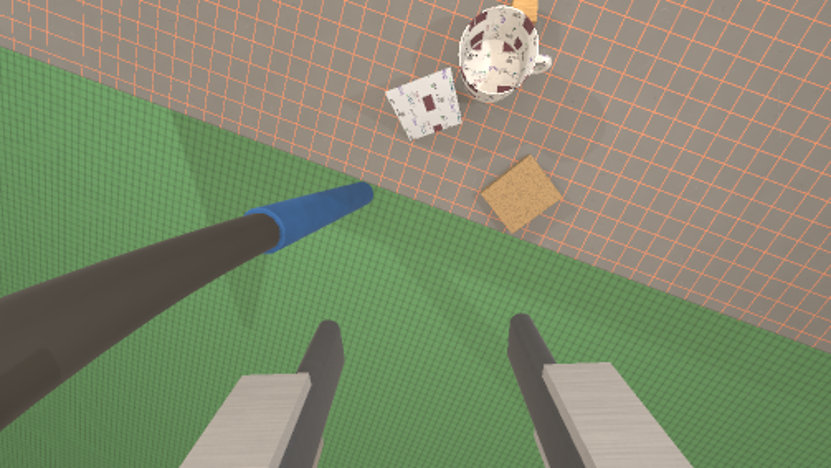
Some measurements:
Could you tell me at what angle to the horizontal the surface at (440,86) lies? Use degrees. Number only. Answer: 60
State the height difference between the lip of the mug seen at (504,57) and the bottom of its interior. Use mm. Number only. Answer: 94
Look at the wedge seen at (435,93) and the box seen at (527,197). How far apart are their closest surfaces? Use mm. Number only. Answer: 108
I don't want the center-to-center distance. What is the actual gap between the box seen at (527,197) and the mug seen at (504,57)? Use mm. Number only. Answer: 95
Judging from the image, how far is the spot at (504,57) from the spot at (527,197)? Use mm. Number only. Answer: 217
